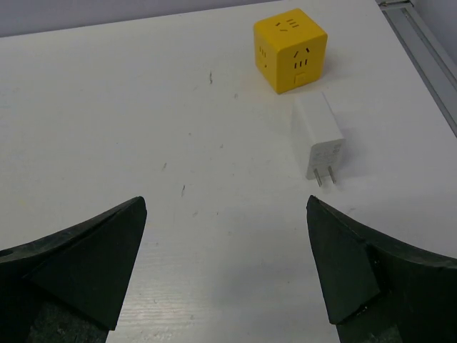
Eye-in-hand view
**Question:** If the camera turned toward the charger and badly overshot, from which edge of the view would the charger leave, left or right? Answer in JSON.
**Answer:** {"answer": "left"}

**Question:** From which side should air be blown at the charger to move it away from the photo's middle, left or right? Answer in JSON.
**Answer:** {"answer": "left"}

